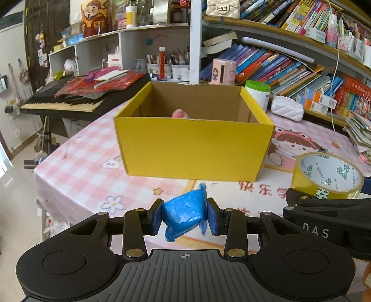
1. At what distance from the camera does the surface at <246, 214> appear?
Roughly 25.0 cm
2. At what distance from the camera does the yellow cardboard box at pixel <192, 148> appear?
Roughly 26.2 cm
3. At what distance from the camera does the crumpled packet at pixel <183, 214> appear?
Roughly 13.0 cm
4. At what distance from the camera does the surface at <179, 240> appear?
Roughly 21.7 cm
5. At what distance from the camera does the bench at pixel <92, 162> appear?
Roughly 33.5 cm
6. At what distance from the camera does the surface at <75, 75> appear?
Roughly 93.8 cm
